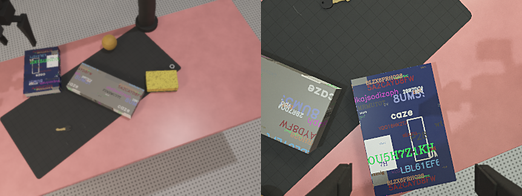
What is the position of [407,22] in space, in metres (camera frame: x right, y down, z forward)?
(0.027, -0.126, 0.293)

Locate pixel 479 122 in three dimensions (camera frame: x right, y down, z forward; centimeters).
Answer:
(14.6, 3.8, 29.7)

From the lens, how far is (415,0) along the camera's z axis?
29.0cm

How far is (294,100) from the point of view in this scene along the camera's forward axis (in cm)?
28.1

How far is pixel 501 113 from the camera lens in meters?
0.29

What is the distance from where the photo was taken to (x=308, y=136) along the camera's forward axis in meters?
0.28

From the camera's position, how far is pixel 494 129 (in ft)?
0.97

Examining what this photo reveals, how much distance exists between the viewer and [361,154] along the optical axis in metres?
0.31

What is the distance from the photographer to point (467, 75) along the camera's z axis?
0.29 meters

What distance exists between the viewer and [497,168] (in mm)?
937

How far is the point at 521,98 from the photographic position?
0.29 m
